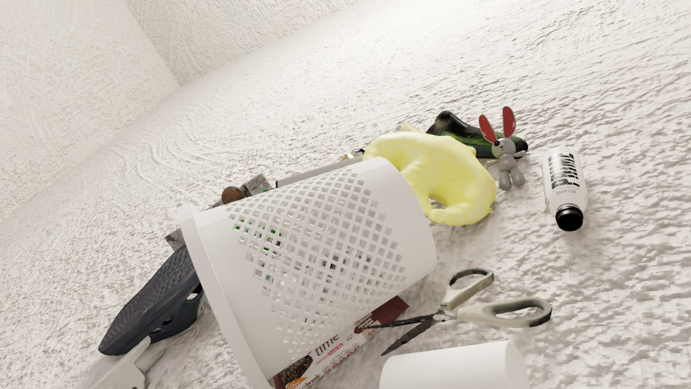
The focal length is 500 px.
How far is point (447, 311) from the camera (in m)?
0.432
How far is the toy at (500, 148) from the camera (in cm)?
61.8
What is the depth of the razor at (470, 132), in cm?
68.4
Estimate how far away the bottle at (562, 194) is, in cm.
51.8
